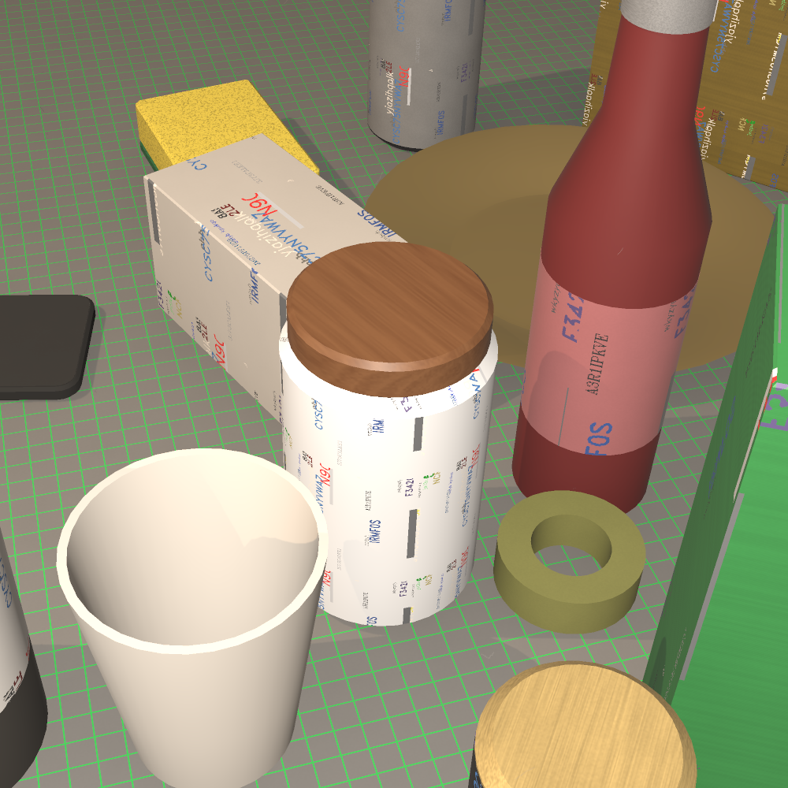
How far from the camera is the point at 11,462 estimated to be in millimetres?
543

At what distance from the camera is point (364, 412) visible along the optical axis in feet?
1.326

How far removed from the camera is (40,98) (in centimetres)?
77.4

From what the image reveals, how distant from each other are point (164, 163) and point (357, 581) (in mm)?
320

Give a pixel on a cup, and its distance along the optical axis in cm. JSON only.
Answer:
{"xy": [198, 585], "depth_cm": 44.7}

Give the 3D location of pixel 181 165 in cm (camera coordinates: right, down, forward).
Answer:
(-9.9, -10.6, 58.1)

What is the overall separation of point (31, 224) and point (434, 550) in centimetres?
33.9

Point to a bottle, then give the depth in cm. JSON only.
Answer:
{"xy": [618, 267], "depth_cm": 43.9}

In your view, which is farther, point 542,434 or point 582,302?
point 542,434

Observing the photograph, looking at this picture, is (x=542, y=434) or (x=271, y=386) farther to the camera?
(x=271, y=386)

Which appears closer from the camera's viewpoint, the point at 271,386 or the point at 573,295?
the point at 573,295

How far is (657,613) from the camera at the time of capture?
0.493 metres

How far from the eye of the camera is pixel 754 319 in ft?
1.075

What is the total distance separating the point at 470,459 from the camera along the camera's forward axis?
437mm

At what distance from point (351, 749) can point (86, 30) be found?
1.901 ft

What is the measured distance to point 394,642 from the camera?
1.571ft

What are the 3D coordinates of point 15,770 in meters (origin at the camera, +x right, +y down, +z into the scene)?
(-0.129, 0.129, 0.426)

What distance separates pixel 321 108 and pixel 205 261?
0.252 metres

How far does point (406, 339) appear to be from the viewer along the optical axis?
403 mm
